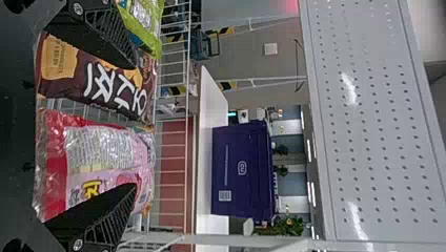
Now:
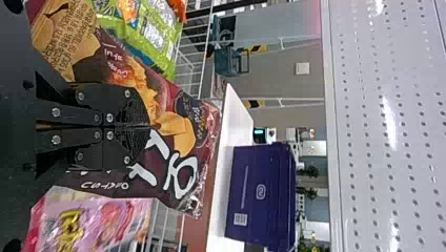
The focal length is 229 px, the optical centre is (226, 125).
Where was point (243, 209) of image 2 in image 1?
[226, 186]
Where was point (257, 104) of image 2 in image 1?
[229, 86]
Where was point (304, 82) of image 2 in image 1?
[273, 62]
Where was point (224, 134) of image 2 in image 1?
[202, 117]
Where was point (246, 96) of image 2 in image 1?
[219, 78]
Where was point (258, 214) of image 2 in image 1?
[241, 189]
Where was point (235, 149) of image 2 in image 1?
[213, 130]
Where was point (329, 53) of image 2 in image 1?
[308, 28]
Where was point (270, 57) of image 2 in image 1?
[239, 38]
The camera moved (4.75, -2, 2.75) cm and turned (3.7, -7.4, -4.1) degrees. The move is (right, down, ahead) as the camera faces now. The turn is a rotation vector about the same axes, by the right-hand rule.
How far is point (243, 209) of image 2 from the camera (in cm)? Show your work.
Same point in image 1: (226, 186)
Lens distortion: small
With the camera's turn undone = (226, 186) rotated by (-3.7, 7.4, 4.1) degrees = (251, 204)
Disparity in x = 251 - 243 = 8 px, too small to triangulate
Estimated depth: about 118.9 cm
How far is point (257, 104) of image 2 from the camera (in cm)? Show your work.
Same point in image 1: (229, 86)
Lens distortion: small
With the camera's turn undone = (229, 86) rotated by (-3.7, 7.4, 4.1) degrees = (261, 102)
Disparity in x = 261 - 257 = 4 px, too small to triangulate
Estimated depth: about 224.7 cm
